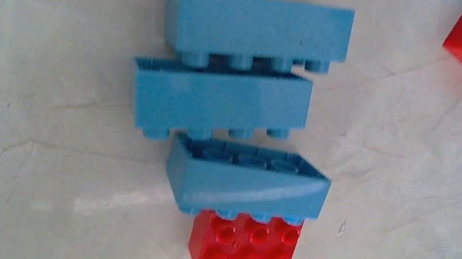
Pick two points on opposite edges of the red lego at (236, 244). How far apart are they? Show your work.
True size ≈ 5.0 cm
Edge pixels: (190, 240), (294, 250)
Size in the image = √((294 - 190)² + (250 - 240)²) = 104 px
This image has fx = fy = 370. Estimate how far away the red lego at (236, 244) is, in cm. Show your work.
Depth = focal length × true size / size in the image = 370 × 5.0 / 104 = 17.8 cm
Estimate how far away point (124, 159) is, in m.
0.154
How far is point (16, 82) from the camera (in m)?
0.131
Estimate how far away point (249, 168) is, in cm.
14.0
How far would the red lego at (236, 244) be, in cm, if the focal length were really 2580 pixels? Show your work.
Depth = focal length × true size / size in the image = 2580 × 5.0 / 104 = 124.0 cm
